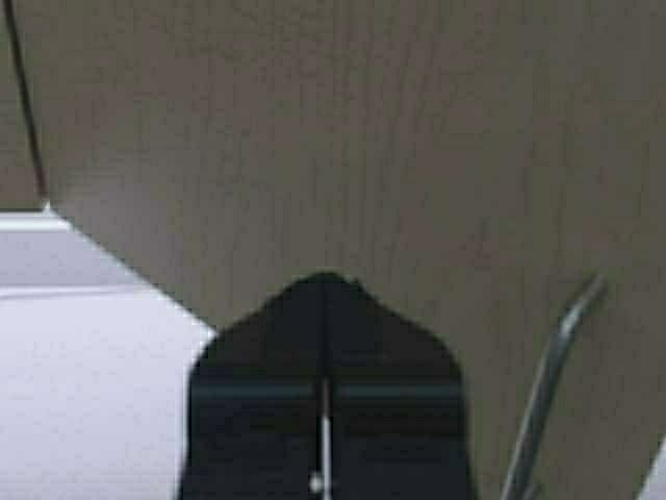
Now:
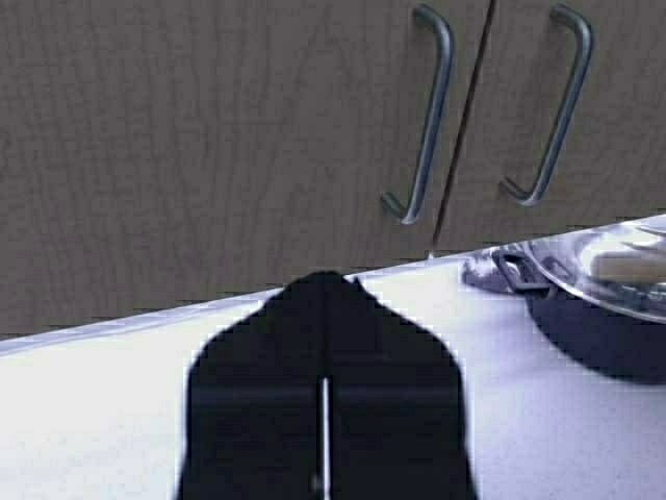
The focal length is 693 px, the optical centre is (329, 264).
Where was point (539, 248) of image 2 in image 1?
out of view
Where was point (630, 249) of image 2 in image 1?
out of view
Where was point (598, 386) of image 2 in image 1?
out of view
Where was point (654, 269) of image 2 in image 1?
out of view
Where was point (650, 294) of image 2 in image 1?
out of view
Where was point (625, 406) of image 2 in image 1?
out of view
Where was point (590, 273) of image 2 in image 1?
out of view
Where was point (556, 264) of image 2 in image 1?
out of view
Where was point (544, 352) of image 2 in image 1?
out of view
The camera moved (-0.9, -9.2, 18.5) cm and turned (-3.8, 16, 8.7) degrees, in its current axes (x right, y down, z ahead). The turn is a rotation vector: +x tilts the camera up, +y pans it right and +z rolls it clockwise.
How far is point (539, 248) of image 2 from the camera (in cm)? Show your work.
In image 1: out of view, so can't triangulate
Estimated depth ≈ 78.6 cm
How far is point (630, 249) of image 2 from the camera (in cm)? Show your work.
In image 1: out of view, so can't triangulate
Estimated depth ≈ 78.4 cm
